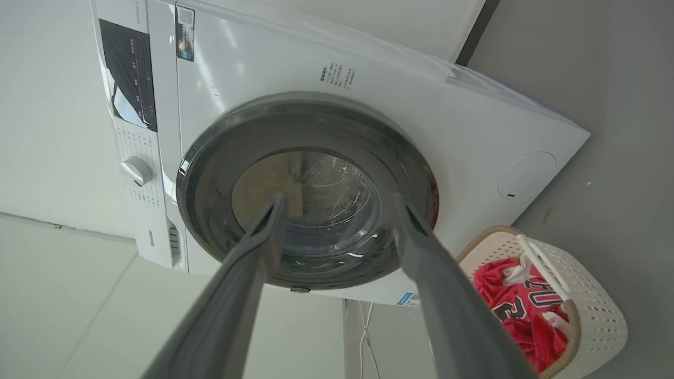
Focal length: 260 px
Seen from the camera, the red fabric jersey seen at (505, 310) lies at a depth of 48 cm.
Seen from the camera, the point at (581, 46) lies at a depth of 53 cm.
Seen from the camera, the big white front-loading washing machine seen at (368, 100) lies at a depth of 40 cm.
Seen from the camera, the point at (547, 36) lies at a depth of 62 cm.
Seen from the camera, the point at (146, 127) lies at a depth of 42 cm.
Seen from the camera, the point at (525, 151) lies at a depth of 47 cm.
